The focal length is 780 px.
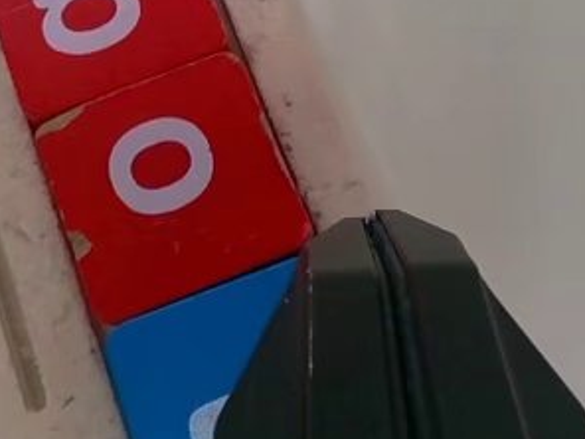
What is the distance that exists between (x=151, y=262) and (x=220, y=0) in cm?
4.3

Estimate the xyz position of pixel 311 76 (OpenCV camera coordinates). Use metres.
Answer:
(0.003, -0.022, 0.119)

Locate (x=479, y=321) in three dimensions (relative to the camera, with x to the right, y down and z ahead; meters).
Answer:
(0.017, 0.009, 0.072)

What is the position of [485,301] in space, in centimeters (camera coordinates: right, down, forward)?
(1.8, 0.8, 7.4)

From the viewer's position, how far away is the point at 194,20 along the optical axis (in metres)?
0.115

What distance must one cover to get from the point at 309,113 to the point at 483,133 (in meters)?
0.028

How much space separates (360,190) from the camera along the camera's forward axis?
0.113 meters

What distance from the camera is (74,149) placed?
111 mm

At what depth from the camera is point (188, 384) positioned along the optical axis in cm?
10.3

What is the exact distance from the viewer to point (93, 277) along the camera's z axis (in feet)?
0.351

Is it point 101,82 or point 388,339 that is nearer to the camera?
point 388,339

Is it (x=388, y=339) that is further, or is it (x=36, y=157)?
(x=36, y=157)

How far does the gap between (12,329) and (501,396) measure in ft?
0.231

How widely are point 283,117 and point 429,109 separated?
2.4cm

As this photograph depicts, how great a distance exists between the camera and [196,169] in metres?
0.110

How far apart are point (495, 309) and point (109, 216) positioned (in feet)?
0.186

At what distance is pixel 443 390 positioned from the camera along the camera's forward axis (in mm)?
64

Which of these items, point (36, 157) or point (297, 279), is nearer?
point (297, 279)

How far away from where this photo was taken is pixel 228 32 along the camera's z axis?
119 millimetres

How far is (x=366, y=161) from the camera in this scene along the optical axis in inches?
4.56

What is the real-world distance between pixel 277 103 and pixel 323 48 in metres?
0.014
